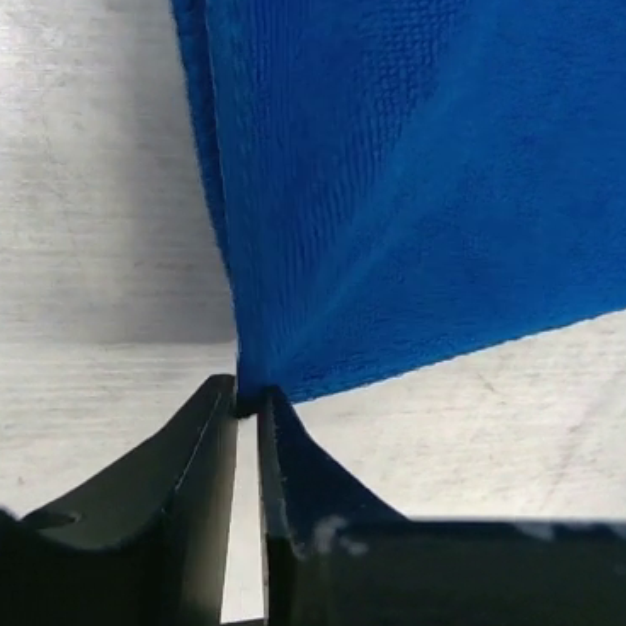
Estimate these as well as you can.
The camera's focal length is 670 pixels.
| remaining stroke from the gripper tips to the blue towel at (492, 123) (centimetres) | 3 |
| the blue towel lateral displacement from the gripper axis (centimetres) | right by 5 |
